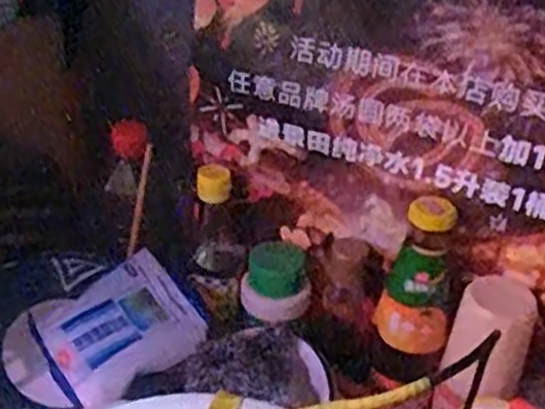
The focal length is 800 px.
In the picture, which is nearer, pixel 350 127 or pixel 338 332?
pixel 350 127

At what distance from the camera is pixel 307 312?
0.754 meters

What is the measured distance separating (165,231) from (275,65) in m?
0.197

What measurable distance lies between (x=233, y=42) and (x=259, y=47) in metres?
0.023

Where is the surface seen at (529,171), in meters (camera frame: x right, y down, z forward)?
(0.200, -0.026, 0.636)

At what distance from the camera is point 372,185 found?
0.707 meters

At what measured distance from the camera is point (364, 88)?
65.6cm

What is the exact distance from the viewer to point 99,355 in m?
0.684

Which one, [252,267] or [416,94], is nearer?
[416,94]

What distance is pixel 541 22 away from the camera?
576 mm

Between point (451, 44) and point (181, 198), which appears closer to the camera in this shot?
point (451, 44)

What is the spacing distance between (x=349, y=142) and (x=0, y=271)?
34.0 cm

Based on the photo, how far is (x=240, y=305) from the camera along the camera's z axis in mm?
786

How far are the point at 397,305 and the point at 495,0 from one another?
26.0 cm

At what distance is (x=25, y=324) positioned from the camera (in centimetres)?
70.8

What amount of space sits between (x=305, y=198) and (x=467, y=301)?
0.572 ft

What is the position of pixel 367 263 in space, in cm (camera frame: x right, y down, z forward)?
(8.6, 5.3, 73.6)

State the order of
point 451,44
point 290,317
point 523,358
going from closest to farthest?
1. point 451,44
2. point 523,358
3. point 290,317

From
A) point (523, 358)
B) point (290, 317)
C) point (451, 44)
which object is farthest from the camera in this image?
point (290, 317)

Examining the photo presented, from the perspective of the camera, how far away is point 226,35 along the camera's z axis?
0.682 meters

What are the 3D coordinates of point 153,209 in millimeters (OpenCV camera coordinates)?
(-113, 5, 761)

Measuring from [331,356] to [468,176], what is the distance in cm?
23.1

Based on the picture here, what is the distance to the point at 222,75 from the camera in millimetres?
702
